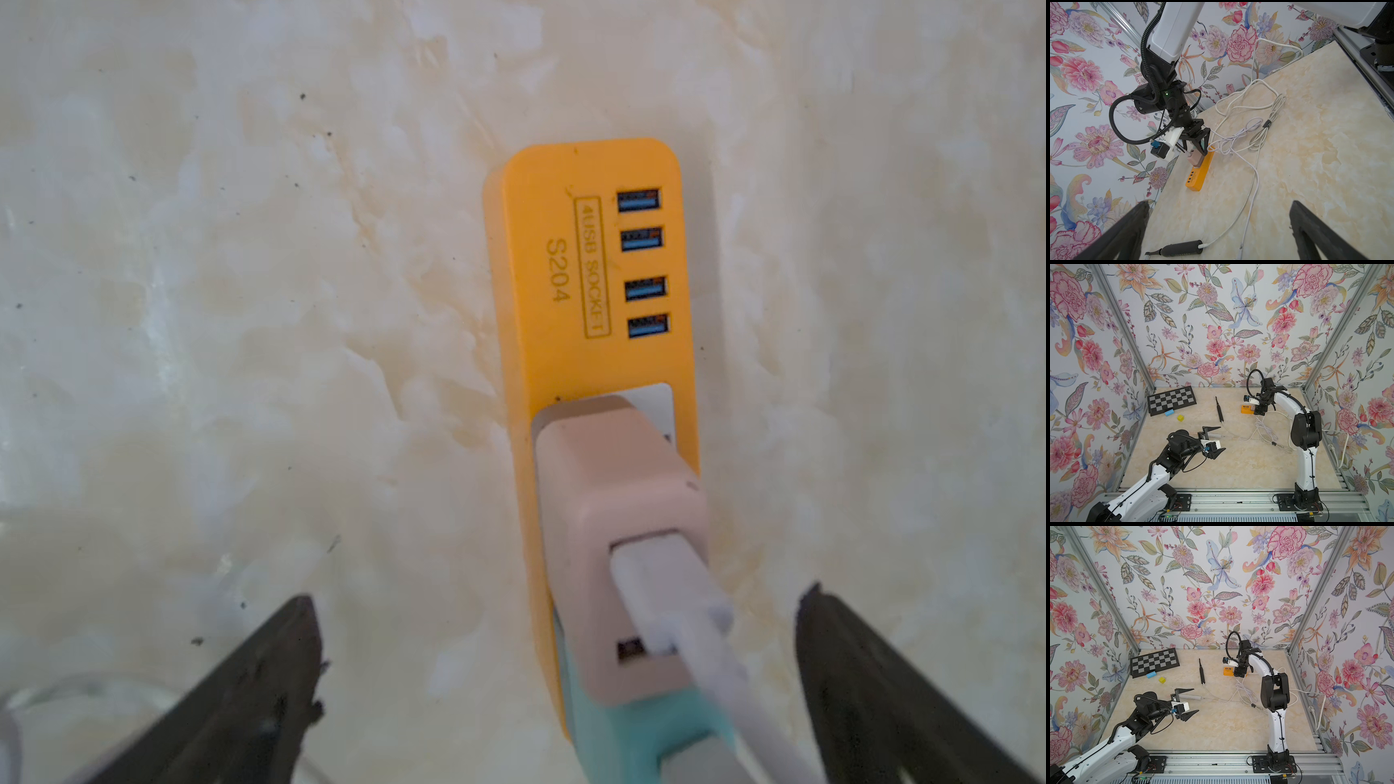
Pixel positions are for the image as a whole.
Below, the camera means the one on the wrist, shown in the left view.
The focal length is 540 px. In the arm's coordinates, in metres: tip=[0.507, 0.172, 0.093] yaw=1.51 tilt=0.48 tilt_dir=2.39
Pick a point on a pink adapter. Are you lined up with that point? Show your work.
Pink adapter: at (622, 497)
Where the gripper would land: (484, 477)
Error right in the image ≈ 0.012 m
Error up in the image ≈ 0.021 m, after correcting for the viewing angle (in raw pixels, the point is below the landing spot)
Image right, in the arm's axes = (cos(yaw), sin(yaw)) = (cos(1.51), sin(1.51)) = (0.061, 0.998)
Image up, in the arm's axes = (-sin(yaw), cos(yaw)) = (-0.998, 0.061)
Move = error right · image right + error up · image up = 0.012 · (0.061, 0.998) + 0.021 · (-0.998, 0.061) = (-0.020, 0.013) m
Target = tip + move = (0.507, 0.172) + (-0.020, 0.013) = (0.487, 0.185) m
Length of the move = √((-0.020)² + 0.013²) = 0.024 m
Lined up (within 0.02 m)? 0.024 ≥ 0.02, so no
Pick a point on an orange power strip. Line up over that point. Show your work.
Orange power strip: at (583, 265)
Where the gripper would land: (484, 477)
Error right in the image ≈ 0.019 m
Error up in the image ≈ 0.061 m
Image right, in the arm's axes = (cos(yaw), sin(yaw)) = (cos(1.51), sin(1.51)) = (0.061, 0.998)
Image up, in the arm's axes = (-sin(yaw), cos(yaw)) = (-0.998, 0.061)
Move = error right · image right + error up · image up = 0.019 · (0.061, 0.998) + 0.061 · (-0.998, 0.061) = (-0.060, 0.023) m
Target = tip + move = (0.507, 0.172) + (-0.060, 0.023) = (0.447, 0.195) m
Length of the move = √((-0.060)² + 0.023²) = 0.064 m
Lined up already (within 0.02 m)? 0.064 ≥ 0.02, so no
